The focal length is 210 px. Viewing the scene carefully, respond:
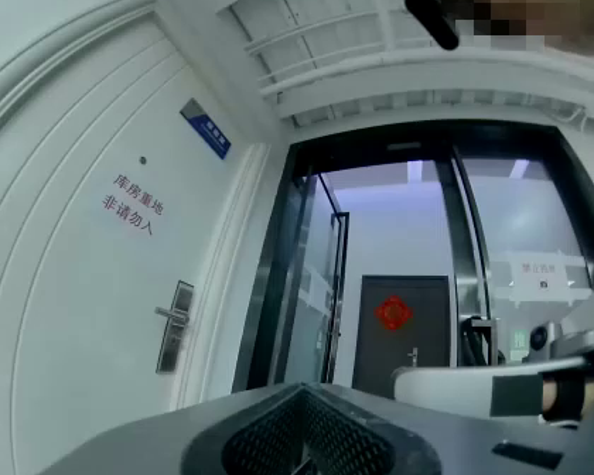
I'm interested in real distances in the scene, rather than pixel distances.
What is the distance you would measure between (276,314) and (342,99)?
1.354m

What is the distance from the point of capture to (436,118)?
4.136 ft

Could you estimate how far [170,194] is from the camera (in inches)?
27.06

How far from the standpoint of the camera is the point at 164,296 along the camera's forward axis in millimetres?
619

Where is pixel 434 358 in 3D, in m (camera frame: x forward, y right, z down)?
(2.452, 2.043, 1.674)

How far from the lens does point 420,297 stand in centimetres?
306.1

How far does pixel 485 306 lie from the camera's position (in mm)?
702

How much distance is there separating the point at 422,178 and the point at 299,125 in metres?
3.519

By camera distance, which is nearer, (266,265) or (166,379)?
(166,379)

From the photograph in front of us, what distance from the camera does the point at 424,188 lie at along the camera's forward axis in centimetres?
415.3

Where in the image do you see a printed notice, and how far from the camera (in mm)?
(129, 204), 547 mm

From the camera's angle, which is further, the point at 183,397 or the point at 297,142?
the point at 297,142

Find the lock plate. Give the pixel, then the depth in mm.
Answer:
(174,324), 625 mm

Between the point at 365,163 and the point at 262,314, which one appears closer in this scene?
the point at 262,314

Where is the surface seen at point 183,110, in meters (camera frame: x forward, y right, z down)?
(0.746, -0.431, -0.509)

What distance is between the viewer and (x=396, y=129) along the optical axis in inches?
51.74

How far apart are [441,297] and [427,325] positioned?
52.8 centimetres

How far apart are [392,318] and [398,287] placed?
1.784ft

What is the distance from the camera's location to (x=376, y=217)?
4.171 meters
